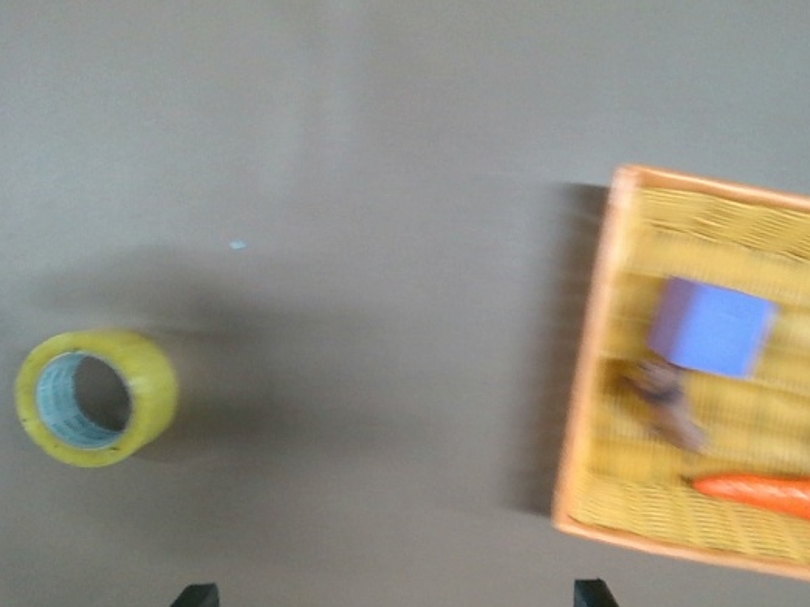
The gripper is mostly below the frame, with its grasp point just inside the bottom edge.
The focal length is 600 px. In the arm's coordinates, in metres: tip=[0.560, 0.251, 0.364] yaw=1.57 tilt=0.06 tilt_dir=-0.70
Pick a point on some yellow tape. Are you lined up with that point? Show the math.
Yellow tape: at (55, 419)
Spot straight below the gripper: (437, 375)
Gap right in the image ≈ -0.316 m
Gap up in the image ≈ -0.027 m
Image right, in the arm's axes = (cos(yaw), sin(yaw)) = (cos(1.57), sin(1.57)) = (0.001, 1.000)
Image up, in the arm's axes = (-sin(yaw), cos(yaw)) = (-1.000, 0.001)
Move = gap right × image right + gap up × image up = -0.316 × (0.001, 1.000) + (-0.027) × (-1.000, 0.001) = (0.027, -0.316) m
Target = tip + move = (0.560, 0.251) + (0.027, -0.316) = (0.587, -0.065) m
Distance to move = √(0.027² + (-0.316)²) = 0.317 m
Lined up (within 0.02 m)? 0.317 ≥ 0.02, so no
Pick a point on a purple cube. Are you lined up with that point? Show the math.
Purple cube: at (709, 329)
Spot straight below the gripper: (437, 375)
Gap right in the image ≈ 0.205 m
Gap up in the image ≈ 0.042 m
Image right, in the arm's axes = (cos(yaw), sin(yaw)) = (cos(1.57), sin(1.57)) = (0.001, 1.000)
Image up, in the arm's axes = (-sin(yaw), cos(yaw)) = (-1.000, 0.001)
Move = gap right × image right + gap up × image up = 0.205 × (0.001, 1.000) + 0.042 × (-1.000, 0.001) = (-0.042, 0.205) m
Target = tip + move = (0.560, 0.251) + (-0.042, 0.205) = (0.518, 0.456) m
Distance to move = √((-0.042)² + 0.205²) = 0.209 m
Lined up (within 0.02 m)? 0.209 ≥ 0.02, so no
